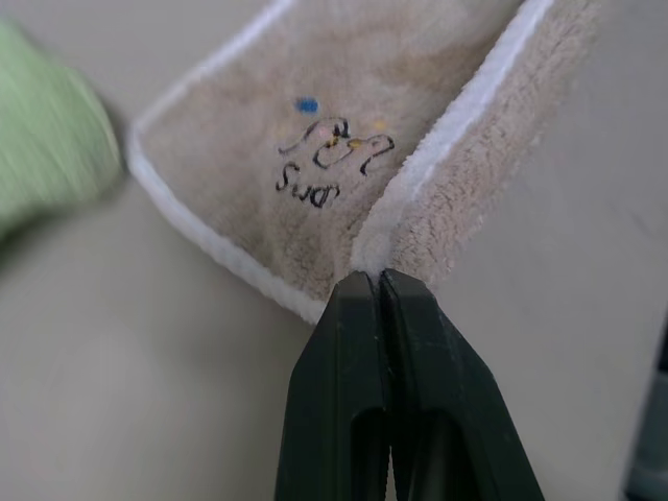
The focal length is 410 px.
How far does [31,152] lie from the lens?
0.512 feet

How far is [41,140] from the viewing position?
0.16 m

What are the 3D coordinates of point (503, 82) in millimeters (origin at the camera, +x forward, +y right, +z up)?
(115, 48, 48)

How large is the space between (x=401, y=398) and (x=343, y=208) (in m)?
0.09

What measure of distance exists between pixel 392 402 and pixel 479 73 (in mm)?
96

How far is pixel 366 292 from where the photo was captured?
0.08 metres

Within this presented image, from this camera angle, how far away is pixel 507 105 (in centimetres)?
11.7

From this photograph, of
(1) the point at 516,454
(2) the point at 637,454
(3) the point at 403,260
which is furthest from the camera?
(2) the point at 637,454

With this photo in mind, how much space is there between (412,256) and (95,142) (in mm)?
146

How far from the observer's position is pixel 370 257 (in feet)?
0.30

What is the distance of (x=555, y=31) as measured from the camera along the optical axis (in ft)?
0.41

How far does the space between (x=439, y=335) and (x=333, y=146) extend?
106mm

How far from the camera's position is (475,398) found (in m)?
0.06

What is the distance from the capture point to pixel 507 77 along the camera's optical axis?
116 mm

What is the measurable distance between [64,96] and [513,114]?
0.553ft

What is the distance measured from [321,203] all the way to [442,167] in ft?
0.17

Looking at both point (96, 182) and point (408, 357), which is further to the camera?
point (96, 182)

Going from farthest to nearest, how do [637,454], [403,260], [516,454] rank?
[637,454] > [403,260] > [516,454]

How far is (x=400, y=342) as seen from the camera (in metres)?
0.07

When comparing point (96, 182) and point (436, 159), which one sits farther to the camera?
point (96, 182)

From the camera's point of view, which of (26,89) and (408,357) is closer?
(408,357)

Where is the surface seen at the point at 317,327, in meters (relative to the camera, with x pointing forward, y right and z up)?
(0.076, -0.003, -0.014)

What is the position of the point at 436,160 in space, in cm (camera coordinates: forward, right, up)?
(10.4, 2.6, 2.3)
